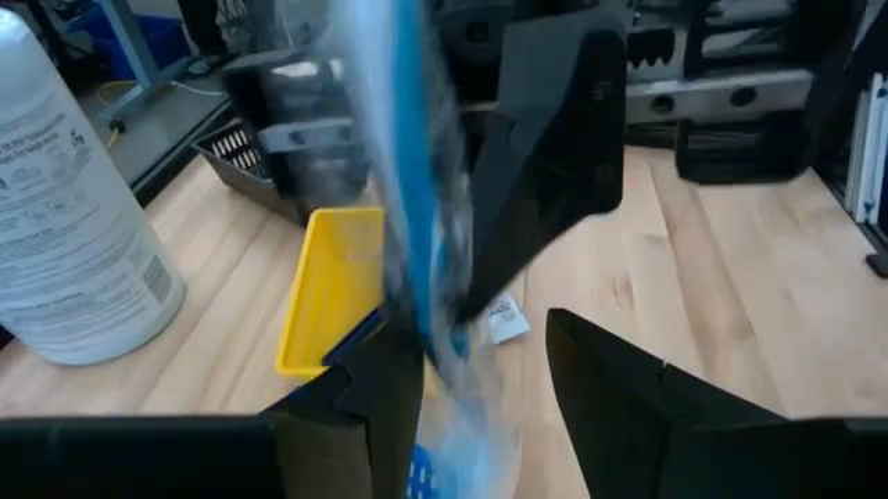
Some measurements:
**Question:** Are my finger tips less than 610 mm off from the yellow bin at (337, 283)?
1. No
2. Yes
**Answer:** 2

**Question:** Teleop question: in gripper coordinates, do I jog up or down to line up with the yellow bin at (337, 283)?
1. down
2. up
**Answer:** 1

